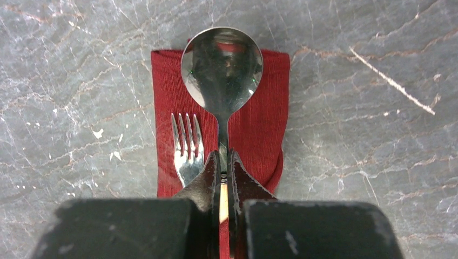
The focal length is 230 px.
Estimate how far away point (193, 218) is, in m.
0.041
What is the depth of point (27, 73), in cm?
20.5
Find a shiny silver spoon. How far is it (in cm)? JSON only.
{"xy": [221, 59], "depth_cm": 12.4}
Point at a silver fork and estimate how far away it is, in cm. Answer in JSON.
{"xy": [188, 156], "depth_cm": 17.5}
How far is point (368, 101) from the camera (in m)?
0.156
